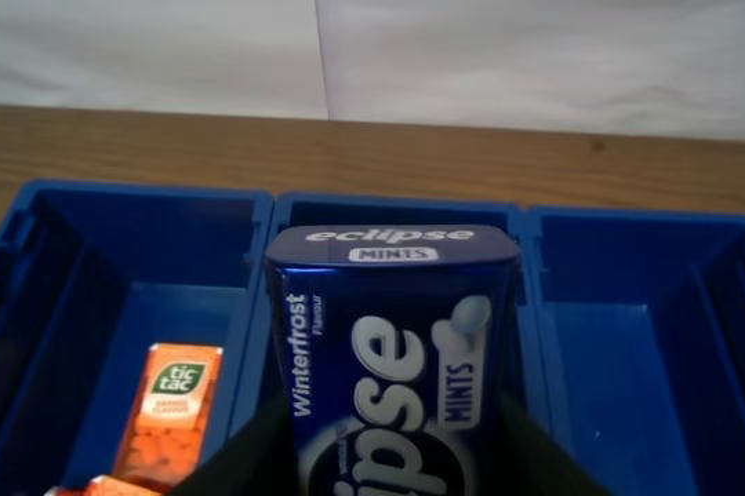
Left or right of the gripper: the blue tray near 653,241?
right

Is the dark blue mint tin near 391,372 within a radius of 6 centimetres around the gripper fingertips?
yes

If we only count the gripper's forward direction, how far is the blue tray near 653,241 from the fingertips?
106 millimetres

